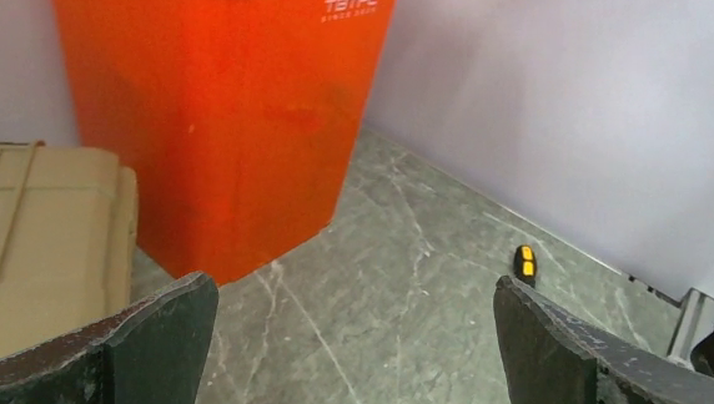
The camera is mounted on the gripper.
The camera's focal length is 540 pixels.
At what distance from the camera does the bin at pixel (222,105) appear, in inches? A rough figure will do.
It's about 18 in away.
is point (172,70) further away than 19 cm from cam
Yep
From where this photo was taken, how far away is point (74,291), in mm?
About 304 mm.
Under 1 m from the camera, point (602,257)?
Yep
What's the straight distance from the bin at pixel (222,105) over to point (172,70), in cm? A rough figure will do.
Straight line: 5 cm.
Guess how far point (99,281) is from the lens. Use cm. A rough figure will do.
32 cm.
